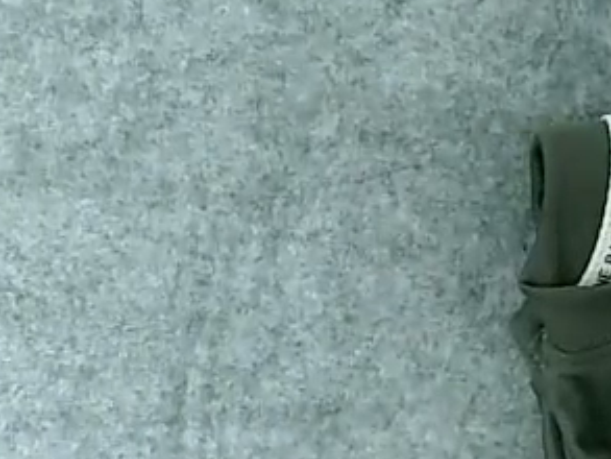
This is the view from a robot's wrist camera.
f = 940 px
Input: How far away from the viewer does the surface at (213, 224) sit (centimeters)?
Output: 27.2 centimeters
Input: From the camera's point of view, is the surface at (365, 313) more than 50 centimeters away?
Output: No
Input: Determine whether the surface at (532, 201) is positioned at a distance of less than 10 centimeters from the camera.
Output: No
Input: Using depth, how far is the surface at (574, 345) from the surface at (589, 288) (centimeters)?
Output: 1.5 centimeters
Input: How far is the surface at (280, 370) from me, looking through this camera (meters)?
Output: 0.269 meters
